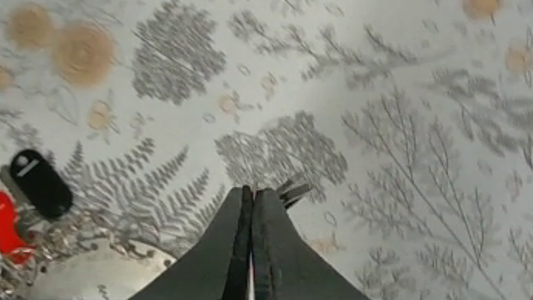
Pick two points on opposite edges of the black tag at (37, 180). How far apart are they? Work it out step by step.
Physical size ≈ 4.8 cm
Edge pixels: (17, 154), (64, 213)
Size in the image = √((64 − 17)² + (213 − 154)²) = 75 px
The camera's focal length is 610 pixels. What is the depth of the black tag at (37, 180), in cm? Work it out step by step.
Depth = focal length × physical size ÷ size in the image = 610 × 4.8 ÷ 75 = 39.0 cm
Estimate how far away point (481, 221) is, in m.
0.33
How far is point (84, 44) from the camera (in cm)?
37.3
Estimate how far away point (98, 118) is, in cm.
36.6
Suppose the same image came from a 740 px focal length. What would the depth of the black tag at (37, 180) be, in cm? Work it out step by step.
Depth = focal length × physical size ÷ size in the image = 740 × 4.8 ÷ 75 = 47.4 cm
